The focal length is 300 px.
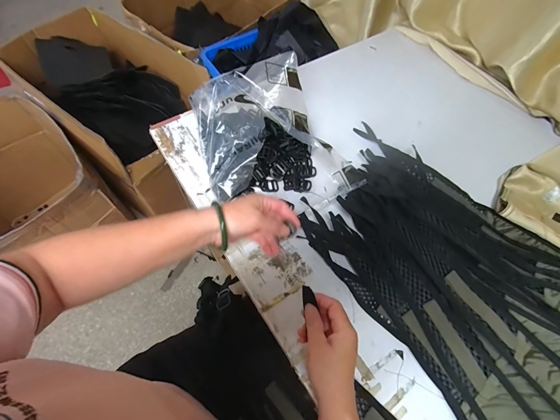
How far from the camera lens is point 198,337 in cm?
55.5

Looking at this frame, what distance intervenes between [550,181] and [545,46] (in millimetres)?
288

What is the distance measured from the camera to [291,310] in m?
0.483

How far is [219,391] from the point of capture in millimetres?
509

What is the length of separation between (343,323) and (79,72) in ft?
4.437

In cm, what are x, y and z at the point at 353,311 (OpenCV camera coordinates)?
(12.0, 16.6, 48.3)

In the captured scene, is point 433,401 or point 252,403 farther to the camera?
point 252,403

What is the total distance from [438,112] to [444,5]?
0.983ft

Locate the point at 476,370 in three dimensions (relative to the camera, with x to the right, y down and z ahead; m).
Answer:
(0.273, 0.223, 0.412)

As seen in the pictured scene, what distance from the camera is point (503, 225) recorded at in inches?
22.22

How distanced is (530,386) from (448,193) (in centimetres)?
32.8

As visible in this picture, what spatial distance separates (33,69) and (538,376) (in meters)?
1.535

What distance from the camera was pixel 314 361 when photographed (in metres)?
0.354

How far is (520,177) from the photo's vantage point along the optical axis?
1.942 ft

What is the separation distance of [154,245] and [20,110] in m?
1.079

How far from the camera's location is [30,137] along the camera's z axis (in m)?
1.117

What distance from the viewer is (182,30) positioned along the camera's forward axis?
1425 millimetres

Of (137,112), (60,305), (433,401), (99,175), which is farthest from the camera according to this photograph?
(137,112)

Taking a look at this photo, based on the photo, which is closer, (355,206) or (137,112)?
(355,206)

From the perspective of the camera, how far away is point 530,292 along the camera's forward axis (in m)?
0.455

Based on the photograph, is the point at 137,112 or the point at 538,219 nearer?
the point at 538,219

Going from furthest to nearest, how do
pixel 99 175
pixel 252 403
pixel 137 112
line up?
pixel 137 112
pixel 99 175
pixel 252 403

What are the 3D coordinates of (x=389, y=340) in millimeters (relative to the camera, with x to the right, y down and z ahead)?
(172, 206, 467)
